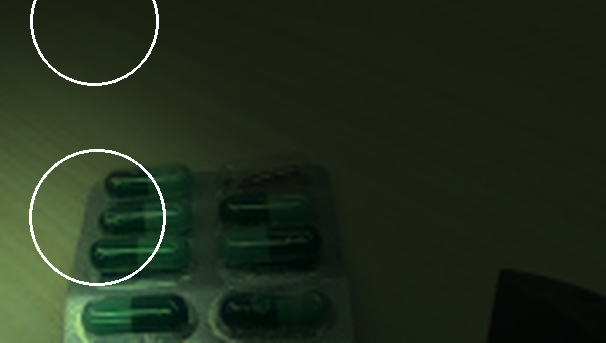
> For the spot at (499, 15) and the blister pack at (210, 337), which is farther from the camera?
The spot at (499, 15)
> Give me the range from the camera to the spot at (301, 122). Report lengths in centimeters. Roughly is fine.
19 cm
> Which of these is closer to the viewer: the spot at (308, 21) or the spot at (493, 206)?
The spot at (493, 206)
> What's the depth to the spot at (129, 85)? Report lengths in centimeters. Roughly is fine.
20 cm
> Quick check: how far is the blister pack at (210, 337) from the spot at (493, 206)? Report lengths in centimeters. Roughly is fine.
7 cm
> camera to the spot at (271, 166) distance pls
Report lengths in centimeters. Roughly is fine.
18 cm
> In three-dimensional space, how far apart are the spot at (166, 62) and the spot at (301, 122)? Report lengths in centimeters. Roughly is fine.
4 cm
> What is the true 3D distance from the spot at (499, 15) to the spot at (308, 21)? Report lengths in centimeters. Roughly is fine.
5 cm
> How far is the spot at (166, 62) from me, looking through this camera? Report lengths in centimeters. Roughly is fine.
20 cm
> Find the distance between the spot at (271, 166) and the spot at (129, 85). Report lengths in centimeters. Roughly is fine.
5 cm
